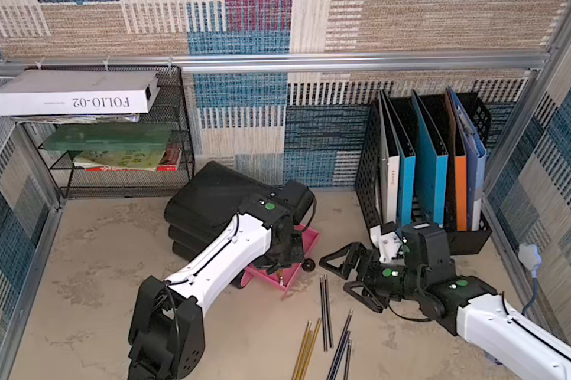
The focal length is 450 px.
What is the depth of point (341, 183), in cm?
127.2
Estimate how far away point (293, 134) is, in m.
1.14
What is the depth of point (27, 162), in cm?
113.1
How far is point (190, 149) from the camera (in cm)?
114.4
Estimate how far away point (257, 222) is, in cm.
68.8
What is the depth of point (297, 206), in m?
0.79
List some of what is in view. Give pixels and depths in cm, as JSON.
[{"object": "black mesh shelf rack", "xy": [149, 155], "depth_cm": 103.8}, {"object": "green book", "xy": [151, 138], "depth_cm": 101.7}, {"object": "black plastic file organizer", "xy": [417, 162], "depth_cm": 87.2}, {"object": "white folio box", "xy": [72, 97], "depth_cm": 79.8}]
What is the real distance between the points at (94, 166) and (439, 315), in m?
0.76
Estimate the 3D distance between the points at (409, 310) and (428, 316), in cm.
36.7
